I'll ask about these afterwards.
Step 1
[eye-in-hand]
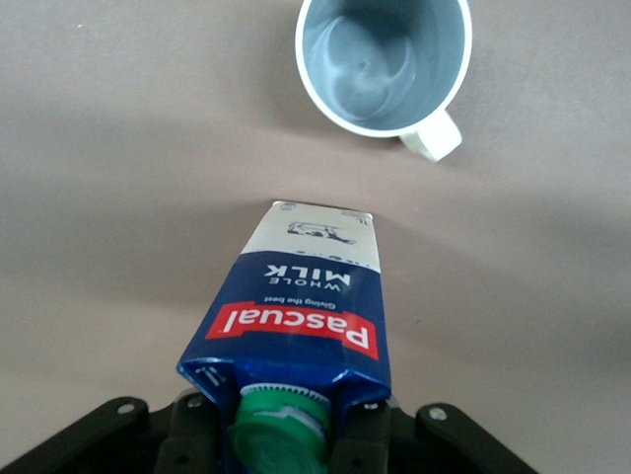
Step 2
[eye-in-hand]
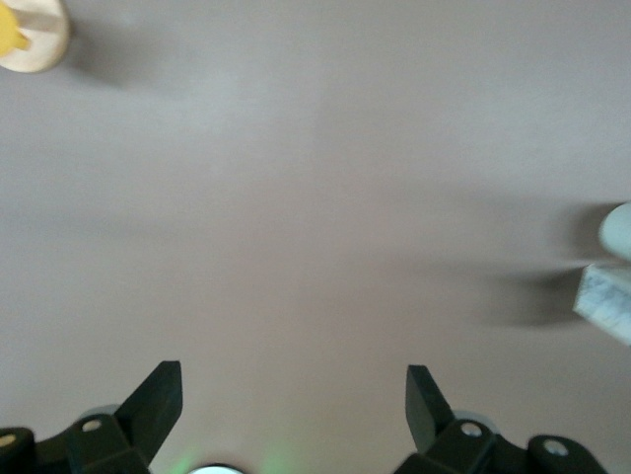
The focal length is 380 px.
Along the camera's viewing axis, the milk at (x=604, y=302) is 518 millimeters out.
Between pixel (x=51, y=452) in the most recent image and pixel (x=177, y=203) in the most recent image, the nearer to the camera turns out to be pixel (x=51, y=452) in the most recent image.
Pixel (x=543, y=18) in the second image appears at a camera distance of 478 millimeters.
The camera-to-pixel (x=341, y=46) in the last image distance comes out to 499 millimeters.
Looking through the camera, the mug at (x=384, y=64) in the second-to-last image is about 265 millimeters away.
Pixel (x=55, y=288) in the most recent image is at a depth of 615 millimeters.
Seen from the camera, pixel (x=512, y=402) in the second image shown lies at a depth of 619 millimeters.
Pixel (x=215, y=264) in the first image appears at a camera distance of 317 millimeters.
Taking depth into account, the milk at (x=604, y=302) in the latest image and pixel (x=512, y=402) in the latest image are 218 millimeters apart.
